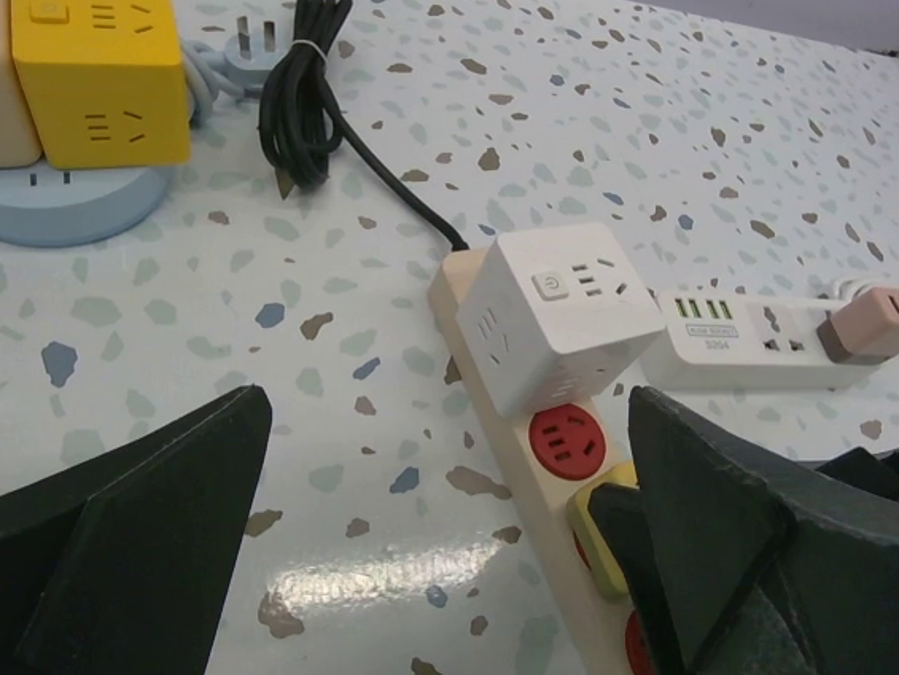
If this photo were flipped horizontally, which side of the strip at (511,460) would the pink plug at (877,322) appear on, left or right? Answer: left
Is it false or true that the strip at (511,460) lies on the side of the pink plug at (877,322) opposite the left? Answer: false
